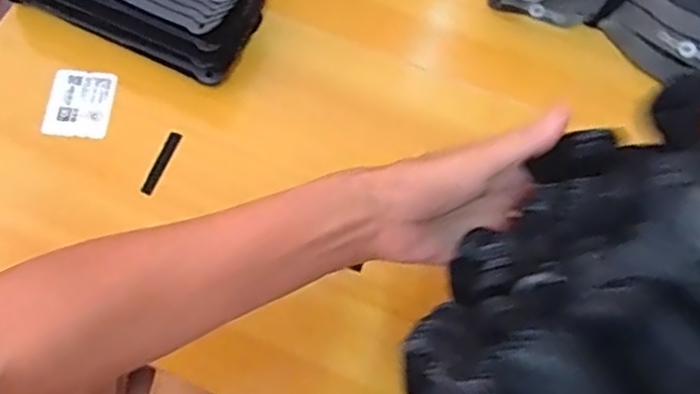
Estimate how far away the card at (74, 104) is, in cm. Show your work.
Edges: (45, 105), (113, 104)
Real size: about 5.3 cm
Apparent size = sqrt((113 - 45)^2 + (105 - 104)^2) = 68 px
Focal length: about 670 px
Distance from the camera = focal length * real size / apparent size = 670 * 5.3 / 68 = 52.2 cm
